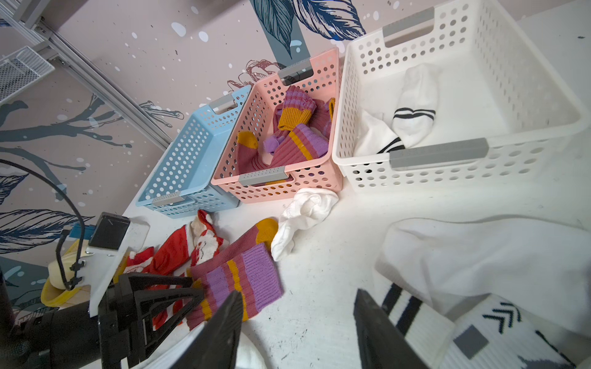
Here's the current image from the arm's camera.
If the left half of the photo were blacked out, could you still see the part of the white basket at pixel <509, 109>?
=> Yes.
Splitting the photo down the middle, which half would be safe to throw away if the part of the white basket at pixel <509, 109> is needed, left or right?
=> Left.
